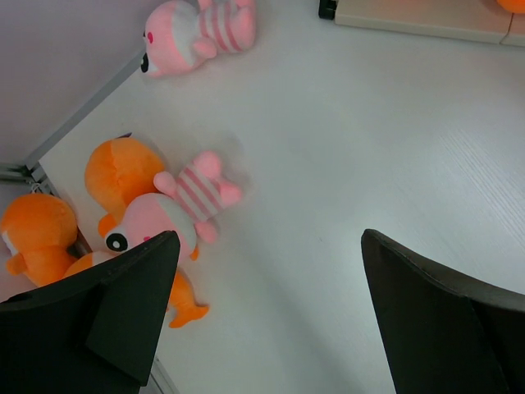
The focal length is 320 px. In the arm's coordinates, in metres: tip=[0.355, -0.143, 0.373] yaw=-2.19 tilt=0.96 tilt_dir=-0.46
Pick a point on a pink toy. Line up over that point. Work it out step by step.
Pink toy: pixel (183, 37)
Spot straight below the gripper: (323, 225)
Offset right in the picture ≈ -0.186 m
Offset up in the picture ≈ 0.271 m
Picture right, in the arm's axes = (cos(yaw), sin(yaw)) = (cos(-2.19), sin(-2.19)) = (-0.580, -0.814)
Picture up, in the arm's axes = (-sin(yaw), cos(yaw)) = (0.814, -0.580)
Move = offset right × picture right + offset up × picture up = -0.186 × (-0.580, -0.814) + 0.271 × (0.814, -0.580) = (0.328, -0.006) m
New position = tip + move = (0.355, -0.143) + (0.328, -0.006) = (0.683, -0.149) m
Distance to move = √(0.328² + (-0.006)²) = 0.328 m
Lined up before moving (within 0.02 m)? 0.328 ≥ 0.02, so no
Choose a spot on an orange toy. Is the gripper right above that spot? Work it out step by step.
Orange toy: pixel (123, 166)
Spot straight below the gripper: (323, 225)
Offset right in the picture ≈ -0.279 m
Offset up in the picture ≈ 0.088 m
Picture right, in the arm's axes = (cos(yaw), sin(yaw)) = (cos(-2.19), sin(-2.19)) = (-0.580, -0.814)
Picture up, in the arm's axes = (-sin(yaw), cos(yaw)) = (0.814, -0.580)
Move = offset right × picture right + offset up × picture up = -0.279 × (-0.580, -0.814) + 0.088 × (0.814, -0.580) = (0.233, 0.176) m
New position = tip + move = (0.355, -0.143) + (0.233, 0.176) = (0.588, 0.033) m
Distance to move = √(0.233² + 0.176²) = 0.292 m
Lined up (within 0.02 m)? 0.292 ≥ 0.02, so no
